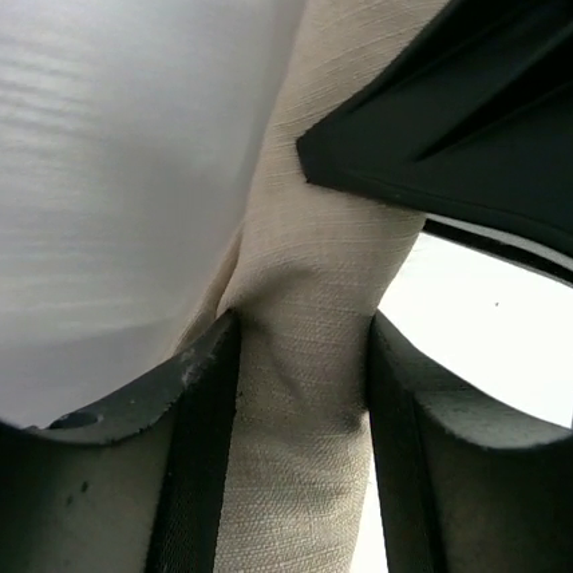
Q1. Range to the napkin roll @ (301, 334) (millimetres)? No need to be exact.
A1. 136 mm.

